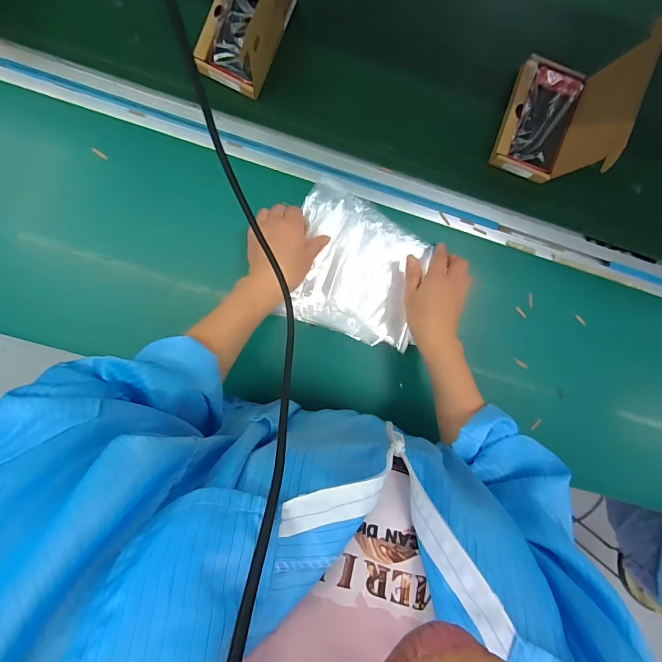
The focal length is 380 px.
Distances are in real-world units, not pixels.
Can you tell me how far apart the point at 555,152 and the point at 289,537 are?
55.8cm

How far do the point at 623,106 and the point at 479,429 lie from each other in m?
0.38

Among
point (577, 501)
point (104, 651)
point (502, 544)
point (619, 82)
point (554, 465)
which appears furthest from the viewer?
point (577, 501)

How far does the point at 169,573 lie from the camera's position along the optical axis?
158 millimetres

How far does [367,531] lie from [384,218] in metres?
0.40

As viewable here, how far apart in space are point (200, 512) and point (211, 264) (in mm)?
419

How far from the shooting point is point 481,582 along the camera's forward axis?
0.18 metres

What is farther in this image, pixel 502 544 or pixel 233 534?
pixel 502 544

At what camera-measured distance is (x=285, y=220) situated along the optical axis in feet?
1.45

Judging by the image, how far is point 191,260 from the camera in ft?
1.78

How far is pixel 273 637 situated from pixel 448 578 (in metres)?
0.09

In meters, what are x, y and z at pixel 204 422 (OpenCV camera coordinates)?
(-0.111, 0.081, 0.337)

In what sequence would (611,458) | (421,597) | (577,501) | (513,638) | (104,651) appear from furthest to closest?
(577,501) → (611,458) → (421,597) → (513,638) → (104,651)

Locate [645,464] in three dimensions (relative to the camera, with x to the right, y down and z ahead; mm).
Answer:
(684, 289, 795)

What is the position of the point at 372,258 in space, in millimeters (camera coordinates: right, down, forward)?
(55, -95, 501)

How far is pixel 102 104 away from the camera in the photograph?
47.8 cm

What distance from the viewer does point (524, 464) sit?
0.36 metres

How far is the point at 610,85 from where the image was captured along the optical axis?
1.426ft

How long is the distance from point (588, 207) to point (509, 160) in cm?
59.2

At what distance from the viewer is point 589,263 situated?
53.5cm

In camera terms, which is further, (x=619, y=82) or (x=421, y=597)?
(x=619, y=82)

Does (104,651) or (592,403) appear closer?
(104,651)

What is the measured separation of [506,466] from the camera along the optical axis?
349 mm
